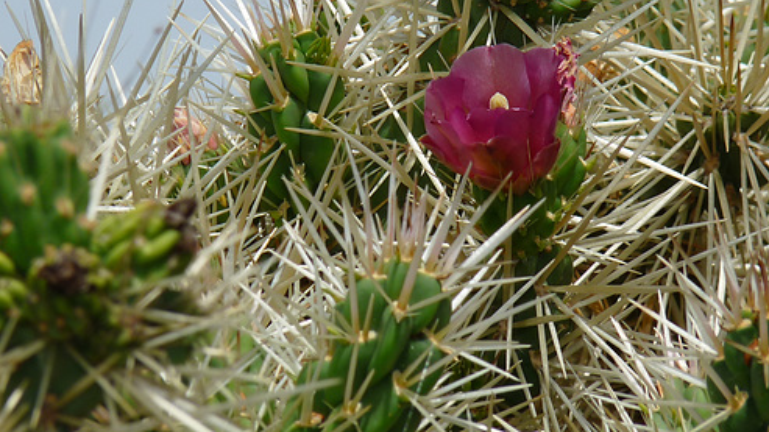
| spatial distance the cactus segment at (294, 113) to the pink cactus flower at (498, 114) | 10.1 cm |
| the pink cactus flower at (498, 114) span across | 4.7 cm |
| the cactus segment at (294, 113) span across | 2.9 cm |
